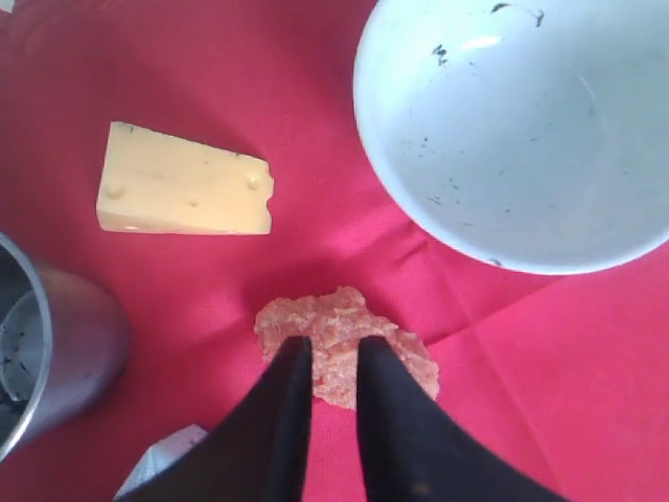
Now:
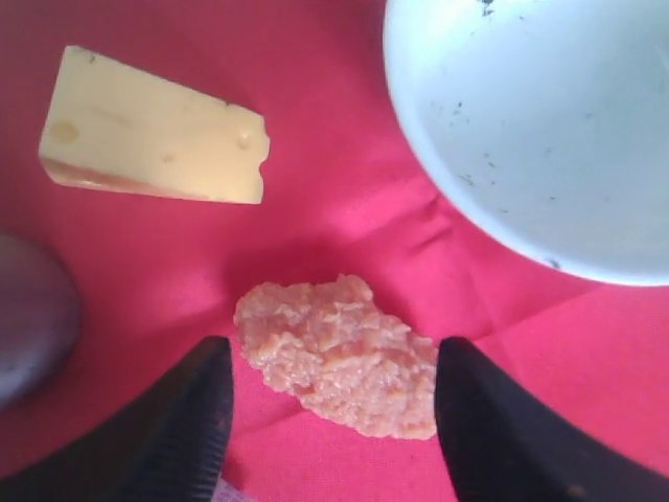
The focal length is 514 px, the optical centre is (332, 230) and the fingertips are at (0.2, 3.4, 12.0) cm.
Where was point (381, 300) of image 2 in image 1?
[373, 304]
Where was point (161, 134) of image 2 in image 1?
[188, 184]
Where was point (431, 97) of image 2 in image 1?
[401, 135]
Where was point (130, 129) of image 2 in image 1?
[163, 182]
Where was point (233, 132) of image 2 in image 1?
[244, 177]
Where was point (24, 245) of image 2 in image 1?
[85, 281]
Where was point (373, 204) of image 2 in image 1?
[362, 226]
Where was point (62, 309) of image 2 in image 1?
[117, 330]
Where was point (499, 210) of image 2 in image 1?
[461, 224]
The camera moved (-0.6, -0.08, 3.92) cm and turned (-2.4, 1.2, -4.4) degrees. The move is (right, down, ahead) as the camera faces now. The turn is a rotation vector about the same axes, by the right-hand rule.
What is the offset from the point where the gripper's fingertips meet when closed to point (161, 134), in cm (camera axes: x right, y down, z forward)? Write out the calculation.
In image 1: (188, 184)
Lens distortion: small
Corrected for the turn = (188, 184) rotated by (2.4, -1.2, 4.4) degrees = (180, 150)
Shift in x = 180 - 161 = 19 px
Pixels from centre = 180 - 332 = -152 px
Depth = (focal length * move right - pixels from centre * move ahead) / shift = (514 * (-0.6) - (-152) * 3.92) / 19 = (-308.4 - (-595.84)) / 19 = 287.44 / 19 = 15.1 cm
Right of the camera = (x - centre x) * depth / focal length = (161 - 332) * 15.1 / 514 = -5.0 cm
Down from the camera = (y - centre y) * depth / focal length = (134 - 230) * 15.1 / 514 = -2.8 cm
Offset = (right, down, depth) - fingertips = (-5.0, -2.8, 15.1) - (0.2, 3.4, 12.0) = (-5.2, -6.2, 3.1) cm
If I closed now, would that point be between the fingertips? no
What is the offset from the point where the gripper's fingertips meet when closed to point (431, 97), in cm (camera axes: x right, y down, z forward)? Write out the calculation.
In image 1: (401, 135)
Lens distortion: small
Corrected for the turn = (401, 135) rotated by (2.4, -1.2, 4.4) degrees = (399, 118)
Shift in x = 399 - 431 = -32 px
Pixels from centre = 399 - 332 = 67 px
Depth = (focal length * move right - pixels from centre * move ahead) / shift = (514 * (-0.6) - 67 * 3.92) / (-32) = (-308.4 - 262.64) / (-32) = -571.04 / (-32) = 17.8 cm
Right of the camera = (x - centre x) * depth / focal length = (431 - 332) * 17.8 / 514 = 3.4 cm
Down from the camera = (y - centre y) * depth / focal length = (97 - 230) * 17.8 / 514 = -4.6 cm
Offset = (right, down, depth) - fingertips = (3.4, -4.6, 17.8) - (0.2, 3.4, 12.0) = (3.2, -8.0, 5.8) cm
If I closed now, would that point be between the fingertips? no
